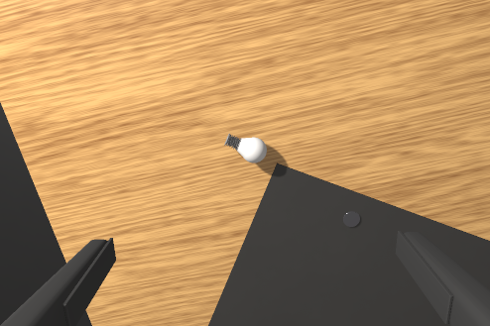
wrist cam up-down from the gripper axis to pixel x=52, y=67: Up 4 cm
the bulb fingertip range: 24 cm
the coin lateral offset from jaws: Right 11 cm
remaining end effector advance to the coin: 25 cm
fingertip-to-pixel x=402, y=181 distance: 32 cm
forward distance from the fingertips along the gripper's pointing direction to pixel x=52, y=67: 26 cm
pixel x=52, y=67 left/right of gripper: Left
